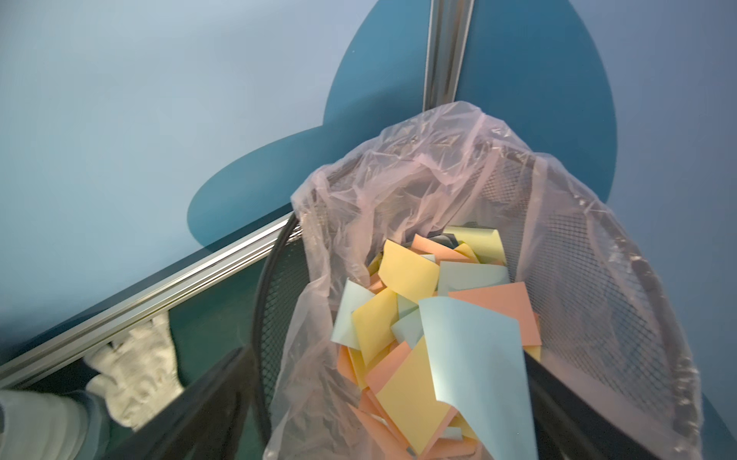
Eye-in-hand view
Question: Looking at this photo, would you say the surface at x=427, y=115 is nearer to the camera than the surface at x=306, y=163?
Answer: Yes

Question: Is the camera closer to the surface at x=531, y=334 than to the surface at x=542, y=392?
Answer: No

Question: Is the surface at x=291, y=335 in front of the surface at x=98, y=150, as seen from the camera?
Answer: Yes

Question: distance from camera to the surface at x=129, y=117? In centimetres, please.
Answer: 23.6

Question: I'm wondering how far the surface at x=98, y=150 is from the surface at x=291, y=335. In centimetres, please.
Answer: 25.7

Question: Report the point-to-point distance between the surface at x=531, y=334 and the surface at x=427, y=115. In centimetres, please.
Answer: 20.2

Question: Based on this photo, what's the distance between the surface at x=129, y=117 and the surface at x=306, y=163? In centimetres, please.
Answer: 19.1

